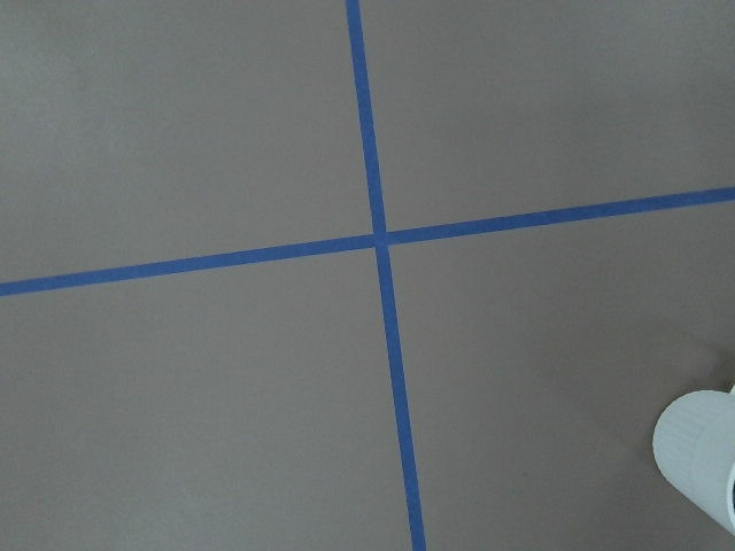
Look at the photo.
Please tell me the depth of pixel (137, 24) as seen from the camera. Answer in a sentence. Pixel (137, 24) is at a depth of 41.5 centimetres.
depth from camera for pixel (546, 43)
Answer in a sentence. The camera sees pixel (546, 43) at a depth of 39.7 centimetres.
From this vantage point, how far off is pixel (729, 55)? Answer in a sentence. Pixel (729, 55) has a depth from the camera of 38.9 centimetres.
